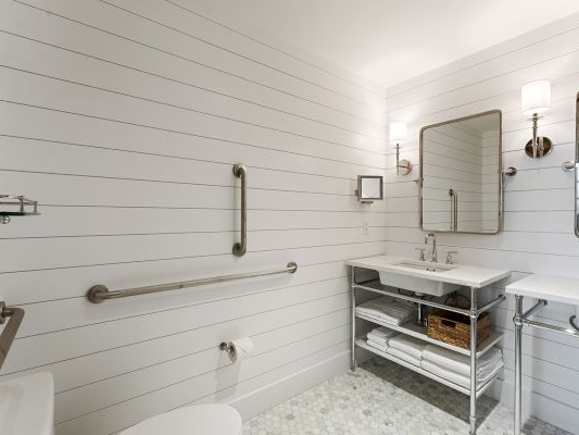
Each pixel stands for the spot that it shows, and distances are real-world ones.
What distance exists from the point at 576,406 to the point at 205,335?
213 centimetres

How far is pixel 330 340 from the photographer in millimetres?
2301

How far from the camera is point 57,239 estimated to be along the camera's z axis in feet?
4.17

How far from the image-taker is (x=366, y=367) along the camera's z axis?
2453 mm

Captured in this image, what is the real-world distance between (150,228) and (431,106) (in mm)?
2186

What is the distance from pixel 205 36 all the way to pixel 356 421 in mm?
2352

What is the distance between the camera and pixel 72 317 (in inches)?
51.4

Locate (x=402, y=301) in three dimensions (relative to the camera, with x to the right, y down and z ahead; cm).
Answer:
(90, 67, 242)

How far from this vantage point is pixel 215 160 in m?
1.70

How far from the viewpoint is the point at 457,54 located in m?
2.15

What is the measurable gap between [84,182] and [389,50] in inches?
79.6

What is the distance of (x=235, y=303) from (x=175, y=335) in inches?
13.9

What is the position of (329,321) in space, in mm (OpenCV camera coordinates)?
(302, 777, 2289)

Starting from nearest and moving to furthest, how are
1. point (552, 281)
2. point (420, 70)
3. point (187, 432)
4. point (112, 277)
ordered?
point (187, 432) < point (112, 277) < point (552, 281) < point (420, 70)

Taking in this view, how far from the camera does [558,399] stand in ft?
5.81

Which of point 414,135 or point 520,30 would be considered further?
point 414,135

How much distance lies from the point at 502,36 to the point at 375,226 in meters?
1.53

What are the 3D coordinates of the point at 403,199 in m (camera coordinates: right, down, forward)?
(0.96, -0.15, 2.56)

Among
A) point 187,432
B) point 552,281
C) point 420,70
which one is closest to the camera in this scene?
point 187,432

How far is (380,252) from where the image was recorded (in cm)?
265

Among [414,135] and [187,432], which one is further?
[414,135]

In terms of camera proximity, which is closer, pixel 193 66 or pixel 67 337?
pixel 67 337

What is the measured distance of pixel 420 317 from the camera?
2167mm
